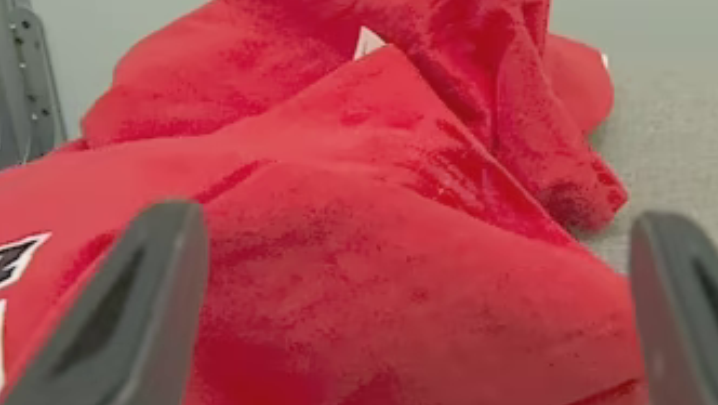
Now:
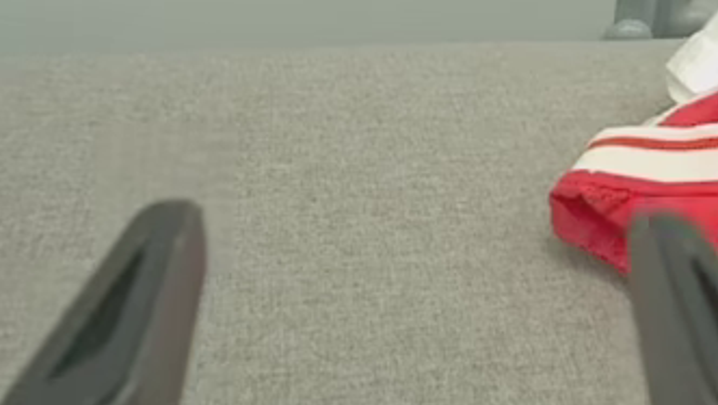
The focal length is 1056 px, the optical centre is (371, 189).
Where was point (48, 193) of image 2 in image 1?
[705, 150]
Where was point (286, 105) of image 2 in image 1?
out of view
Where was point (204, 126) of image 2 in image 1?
out of view
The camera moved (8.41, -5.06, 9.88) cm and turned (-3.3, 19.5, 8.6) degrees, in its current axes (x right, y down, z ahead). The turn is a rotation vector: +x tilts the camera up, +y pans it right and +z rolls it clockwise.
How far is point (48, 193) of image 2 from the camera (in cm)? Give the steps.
In image 1: (705, 150)
Lens distortion: small
Corrected for the turn = (705, 150) rotated by (3.3, -19.5, -8.6) degrees = (323, 71)
Parallax in x = 323 - 48 = 275 px
Pixels from centre = 323 - 371 = -48 px
Depth = (focal length · move right - pixels from centre · move ahead) / parallax = (1056 · 8.41 - (-48) · 9.88) / 275 = (8880.96 - (-474.24)) / 275 = 9355.2 / 275 = 34.0 cm
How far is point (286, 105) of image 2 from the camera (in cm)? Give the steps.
In image 1: out of view, so can't triangulate
Estimated depth ≈ 39.3 cm
